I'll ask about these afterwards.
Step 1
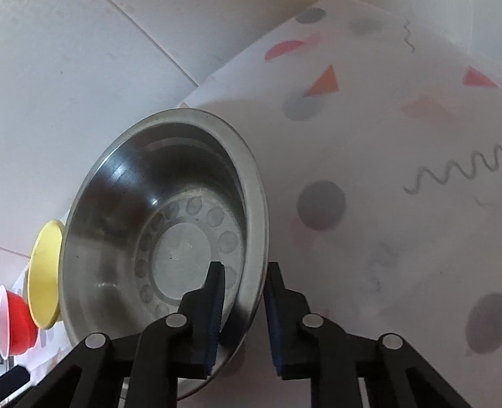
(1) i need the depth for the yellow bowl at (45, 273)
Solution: roughly 23.0 cm
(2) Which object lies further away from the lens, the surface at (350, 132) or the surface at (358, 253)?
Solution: the surface at (350, 132)
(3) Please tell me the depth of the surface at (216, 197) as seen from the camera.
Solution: roughly 17.3 cm
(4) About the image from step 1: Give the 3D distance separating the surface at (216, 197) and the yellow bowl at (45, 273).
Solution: roughly 23.7 cm
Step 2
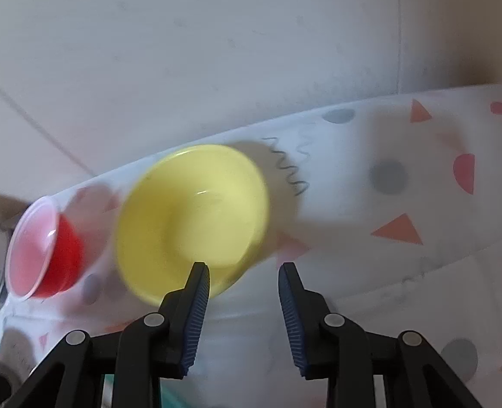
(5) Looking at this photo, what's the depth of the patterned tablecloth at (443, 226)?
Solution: roughly 14.4 cm
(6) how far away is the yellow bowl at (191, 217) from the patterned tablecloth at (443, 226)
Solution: roughly 18.7 cm
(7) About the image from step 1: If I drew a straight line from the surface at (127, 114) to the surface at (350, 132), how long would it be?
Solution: roughly 24.1 cm
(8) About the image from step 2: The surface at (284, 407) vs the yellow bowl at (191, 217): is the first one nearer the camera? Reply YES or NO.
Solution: YES
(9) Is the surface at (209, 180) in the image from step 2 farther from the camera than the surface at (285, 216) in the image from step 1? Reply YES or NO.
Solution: YES
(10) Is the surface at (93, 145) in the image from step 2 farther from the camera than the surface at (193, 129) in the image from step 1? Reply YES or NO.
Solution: YES
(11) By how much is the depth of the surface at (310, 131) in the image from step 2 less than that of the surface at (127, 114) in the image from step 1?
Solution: 5.4 cm
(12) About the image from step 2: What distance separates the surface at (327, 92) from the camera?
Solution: roughly 23.4 cm
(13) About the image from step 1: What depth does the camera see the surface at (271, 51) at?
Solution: roughly 21.8 cm
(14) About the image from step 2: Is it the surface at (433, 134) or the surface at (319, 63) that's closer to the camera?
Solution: the surface at (433, 134)
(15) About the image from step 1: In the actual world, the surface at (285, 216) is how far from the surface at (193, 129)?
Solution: roughly 7.5 cm
